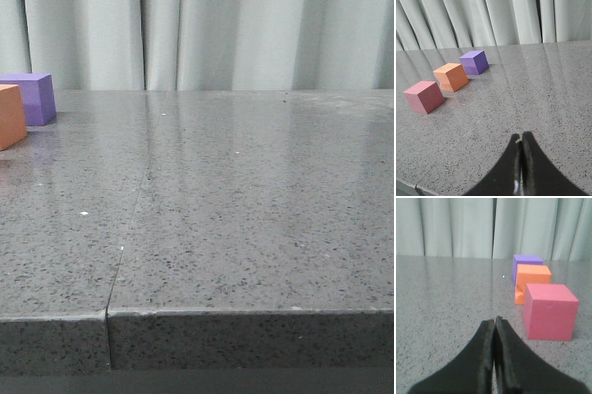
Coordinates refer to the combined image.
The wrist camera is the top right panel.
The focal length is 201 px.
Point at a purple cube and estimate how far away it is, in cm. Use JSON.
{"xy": [474, 62], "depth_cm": 62.5}
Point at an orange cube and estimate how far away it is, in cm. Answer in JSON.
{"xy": [451, 76], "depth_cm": 56.0}
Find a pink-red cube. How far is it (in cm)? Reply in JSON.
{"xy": [424, 96], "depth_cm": 48.6}
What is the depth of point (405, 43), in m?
1.125
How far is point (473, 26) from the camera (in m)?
0.908
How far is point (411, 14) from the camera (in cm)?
98.8
